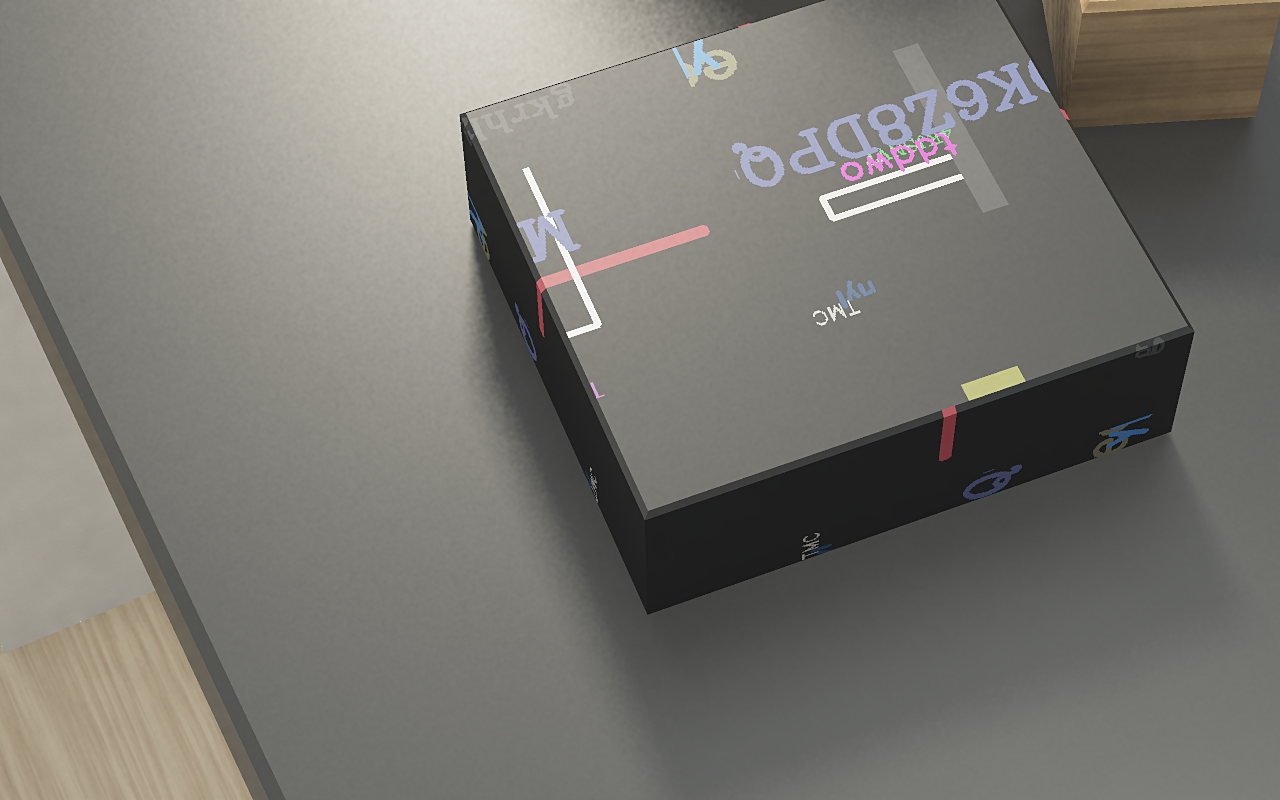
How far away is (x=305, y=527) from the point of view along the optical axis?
18.43 inches

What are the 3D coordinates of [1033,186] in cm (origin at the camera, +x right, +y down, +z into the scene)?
(5.8, -3.1, 46.5)

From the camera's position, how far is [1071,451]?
1.532 ft

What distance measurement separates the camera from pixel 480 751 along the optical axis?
44.8 centimetres

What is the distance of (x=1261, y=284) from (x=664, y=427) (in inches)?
4.18

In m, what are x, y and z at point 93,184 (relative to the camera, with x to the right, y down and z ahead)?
(-0.087, -0.034, 0.504)

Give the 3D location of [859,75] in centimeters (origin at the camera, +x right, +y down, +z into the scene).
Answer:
(3.3, -4.9, 47.7)

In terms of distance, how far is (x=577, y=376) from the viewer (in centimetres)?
45.0

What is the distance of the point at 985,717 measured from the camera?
44.9 cm

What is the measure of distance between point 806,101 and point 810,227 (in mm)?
23

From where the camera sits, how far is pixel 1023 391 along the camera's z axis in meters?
0.447

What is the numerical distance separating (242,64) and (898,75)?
0.366ft

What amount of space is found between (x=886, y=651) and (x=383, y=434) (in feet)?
0.274

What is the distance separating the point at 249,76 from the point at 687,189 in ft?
0.292

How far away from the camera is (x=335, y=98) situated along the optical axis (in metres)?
0.512

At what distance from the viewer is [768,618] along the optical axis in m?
0.459

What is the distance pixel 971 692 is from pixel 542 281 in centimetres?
8.5

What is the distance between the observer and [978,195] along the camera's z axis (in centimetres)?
46.4

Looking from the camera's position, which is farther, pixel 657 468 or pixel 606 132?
pixel 606 132
